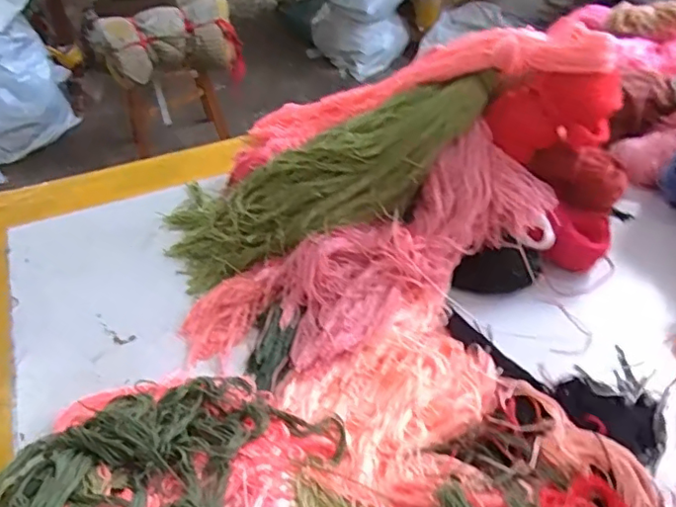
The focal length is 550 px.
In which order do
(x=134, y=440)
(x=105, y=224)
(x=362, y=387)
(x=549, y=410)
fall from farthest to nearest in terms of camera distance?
(x=105, y=224) → (x=362, y=387) → (x=549, y=410) → (x=134, y=440)

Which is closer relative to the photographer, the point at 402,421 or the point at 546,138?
the point at 402,421

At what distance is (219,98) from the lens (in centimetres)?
202.4

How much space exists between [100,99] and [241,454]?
218.9cm

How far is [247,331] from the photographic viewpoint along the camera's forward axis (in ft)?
1.670

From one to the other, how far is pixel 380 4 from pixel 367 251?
6.824 feet

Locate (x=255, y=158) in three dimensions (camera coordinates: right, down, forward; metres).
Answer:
(-0.099, -0.111, 0.656)

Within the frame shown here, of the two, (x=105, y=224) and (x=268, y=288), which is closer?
(x=268, y=288)

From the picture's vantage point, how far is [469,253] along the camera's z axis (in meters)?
0.540

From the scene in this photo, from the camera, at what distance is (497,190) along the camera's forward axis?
1.741 feet

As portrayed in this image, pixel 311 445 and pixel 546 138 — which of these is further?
pixel 546 138

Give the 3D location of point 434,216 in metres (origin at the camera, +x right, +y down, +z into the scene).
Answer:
(0.088, -0.033, 0.529)

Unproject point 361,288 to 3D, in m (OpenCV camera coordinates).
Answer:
(0.020, 0.032, 0.502)

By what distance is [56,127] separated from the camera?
2.051m

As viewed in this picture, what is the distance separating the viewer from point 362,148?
21.23 inches

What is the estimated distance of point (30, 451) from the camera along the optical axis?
390 mm

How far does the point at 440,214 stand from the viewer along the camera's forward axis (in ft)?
1.730

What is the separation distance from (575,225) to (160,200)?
468mm

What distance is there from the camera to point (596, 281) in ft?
1.869

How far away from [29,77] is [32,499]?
198.4 centimetres

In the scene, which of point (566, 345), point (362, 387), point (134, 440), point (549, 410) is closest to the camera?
point (134, 440)

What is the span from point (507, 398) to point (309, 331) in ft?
0.557

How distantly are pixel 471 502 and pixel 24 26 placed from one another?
2.086 meters
